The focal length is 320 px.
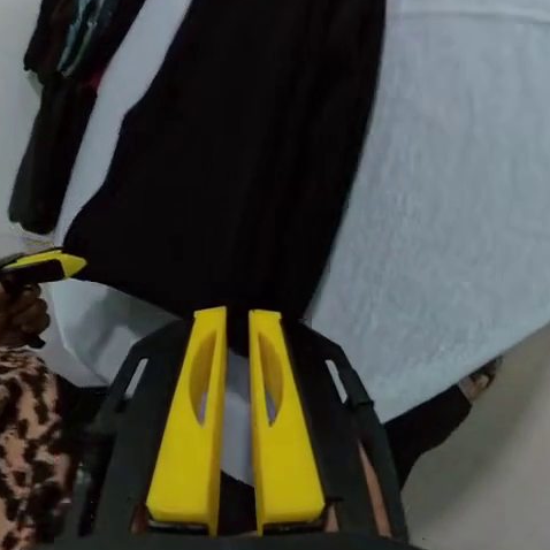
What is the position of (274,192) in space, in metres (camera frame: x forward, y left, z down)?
(0.213, 0.000, -0.055)

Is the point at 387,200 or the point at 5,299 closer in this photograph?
the point at 387,200

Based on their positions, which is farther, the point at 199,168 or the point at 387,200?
the point at 199,168

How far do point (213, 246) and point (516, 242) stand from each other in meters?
0.19

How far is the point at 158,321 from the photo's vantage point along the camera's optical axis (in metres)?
0.29

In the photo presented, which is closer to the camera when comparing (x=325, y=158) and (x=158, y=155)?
(x=325, y=158)

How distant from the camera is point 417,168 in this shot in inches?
6.53

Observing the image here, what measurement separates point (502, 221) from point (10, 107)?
3.426 ft

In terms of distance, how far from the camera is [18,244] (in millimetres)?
691

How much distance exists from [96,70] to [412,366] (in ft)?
2.91

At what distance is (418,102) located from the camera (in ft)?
0.56

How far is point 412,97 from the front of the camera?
6.83 inches

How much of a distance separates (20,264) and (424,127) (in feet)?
1.15

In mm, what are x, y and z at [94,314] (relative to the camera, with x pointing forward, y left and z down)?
(372, 233, 46)

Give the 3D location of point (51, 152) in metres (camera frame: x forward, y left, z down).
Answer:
(0.523, 0.431, -0.262)

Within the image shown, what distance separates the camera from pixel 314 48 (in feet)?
0.67

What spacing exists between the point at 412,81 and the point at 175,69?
261 millimetres

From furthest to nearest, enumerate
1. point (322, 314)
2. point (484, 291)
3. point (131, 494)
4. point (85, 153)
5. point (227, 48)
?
point (85, 153)
point (227, 48)
point (322, 314)
point (484, 291)
point (131, 494)

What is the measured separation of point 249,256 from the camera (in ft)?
0.72

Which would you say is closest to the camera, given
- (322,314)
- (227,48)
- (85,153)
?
(322,314)

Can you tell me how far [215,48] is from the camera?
280 mm

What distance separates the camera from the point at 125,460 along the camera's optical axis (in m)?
0.06

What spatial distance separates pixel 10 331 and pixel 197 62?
351mm
